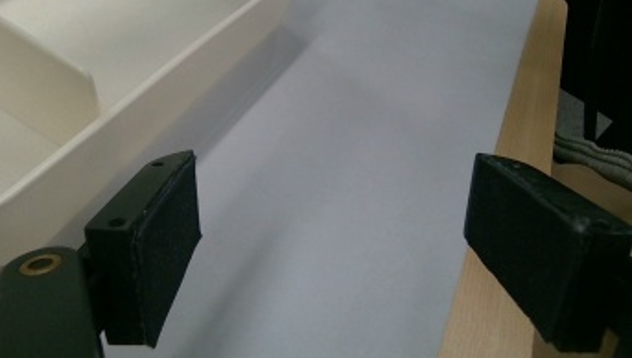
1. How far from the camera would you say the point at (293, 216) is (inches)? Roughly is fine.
approximately 7in
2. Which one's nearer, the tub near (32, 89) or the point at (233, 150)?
the tub near (32, 89)
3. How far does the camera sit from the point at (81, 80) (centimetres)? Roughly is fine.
approximately 12cm
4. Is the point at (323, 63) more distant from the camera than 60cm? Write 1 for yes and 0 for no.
0
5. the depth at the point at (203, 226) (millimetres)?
approximately 172mm
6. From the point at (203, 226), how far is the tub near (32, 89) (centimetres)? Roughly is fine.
approximately 8cm
